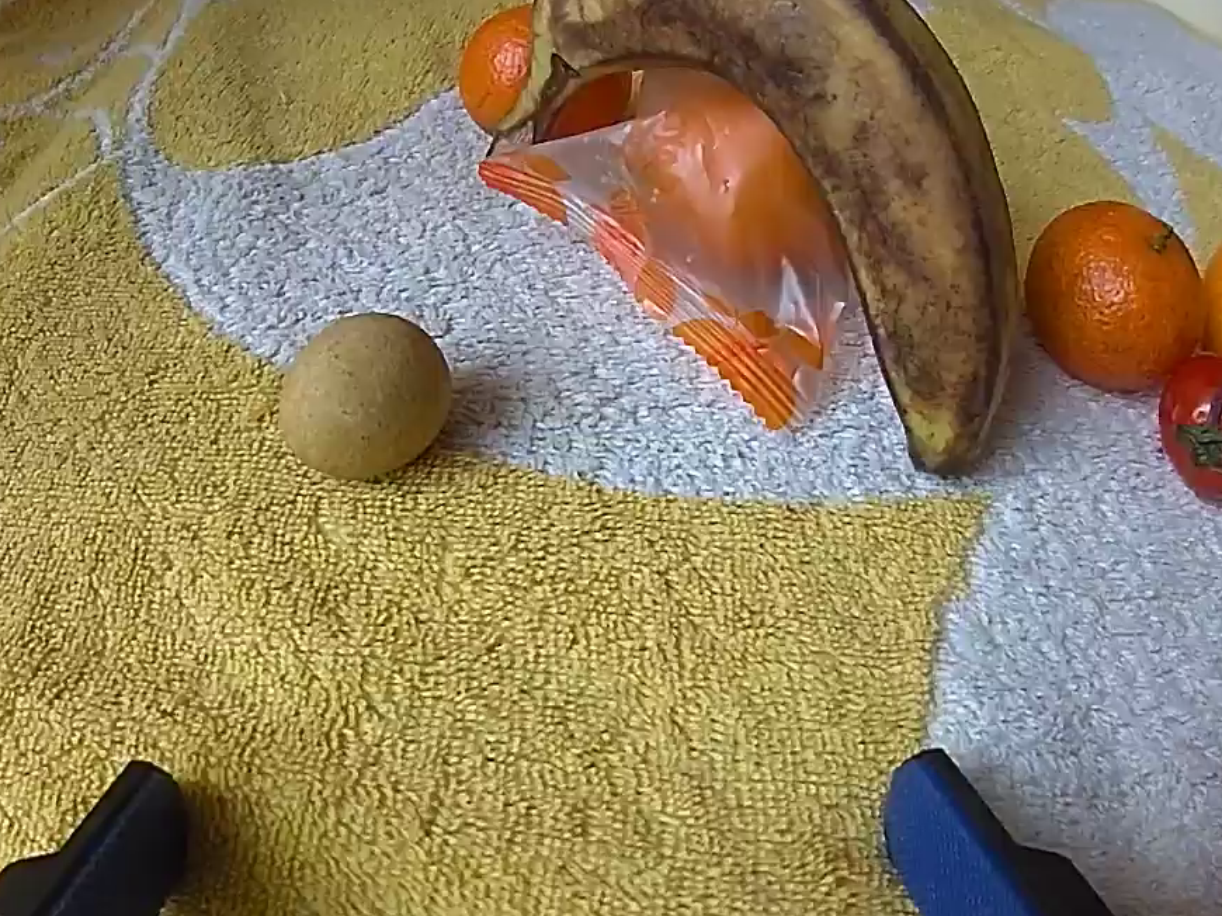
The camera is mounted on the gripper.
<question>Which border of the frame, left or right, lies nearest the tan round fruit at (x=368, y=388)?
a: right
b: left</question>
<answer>b: left</answer>
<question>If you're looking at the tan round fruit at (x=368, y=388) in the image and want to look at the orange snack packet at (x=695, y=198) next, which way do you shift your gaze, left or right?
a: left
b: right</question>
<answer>b: right</answer>
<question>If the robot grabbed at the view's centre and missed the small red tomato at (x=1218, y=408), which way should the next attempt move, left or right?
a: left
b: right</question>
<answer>b: right</answer>
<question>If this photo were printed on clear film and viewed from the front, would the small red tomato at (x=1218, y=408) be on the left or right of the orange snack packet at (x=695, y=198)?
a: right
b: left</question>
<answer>a: right</answer>
